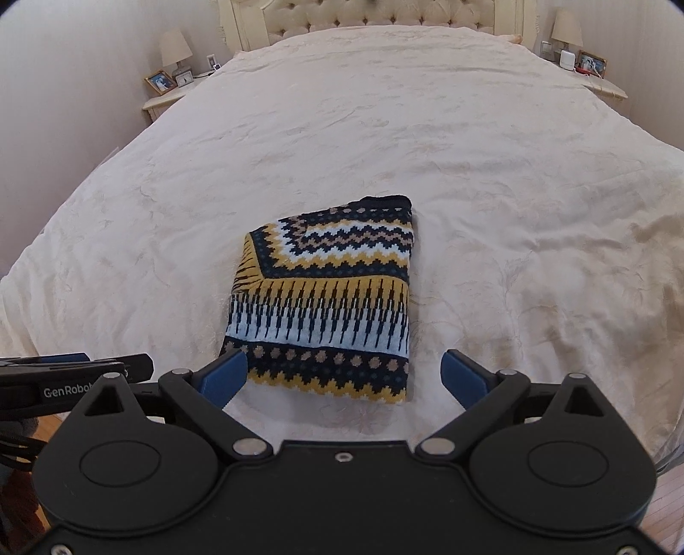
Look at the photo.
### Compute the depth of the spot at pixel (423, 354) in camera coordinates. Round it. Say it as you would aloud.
thirty-one centimetres

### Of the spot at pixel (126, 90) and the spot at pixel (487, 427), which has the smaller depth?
the spot at pixel (487, 427)

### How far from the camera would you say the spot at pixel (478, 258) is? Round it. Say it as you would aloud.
thirty-nine centimetres

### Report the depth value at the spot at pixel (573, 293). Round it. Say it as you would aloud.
thirty-one centimetres

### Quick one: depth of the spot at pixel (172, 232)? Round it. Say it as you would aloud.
forty-eight centimetres

